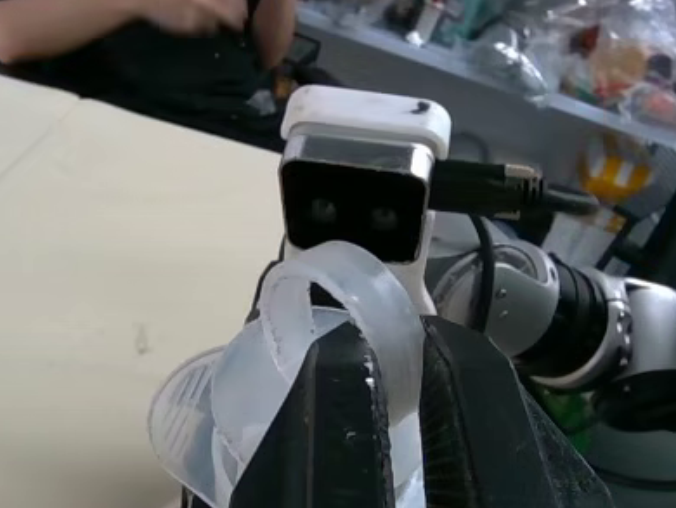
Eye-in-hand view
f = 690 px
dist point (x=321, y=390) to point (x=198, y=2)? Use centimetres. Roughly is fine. approx. 96 centimetres
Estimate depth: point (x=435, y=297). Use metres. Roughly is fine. approx. 0.30 metres
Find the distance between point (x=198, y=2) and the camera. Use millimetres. approx. 949 millimetres
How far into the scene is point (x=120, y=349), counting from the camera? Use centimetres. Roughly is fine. approx. 38 centimetres
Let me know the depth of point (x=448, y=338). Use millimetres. approx. 88 millimetres
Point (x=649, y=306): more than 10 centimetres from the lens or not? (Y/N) Y
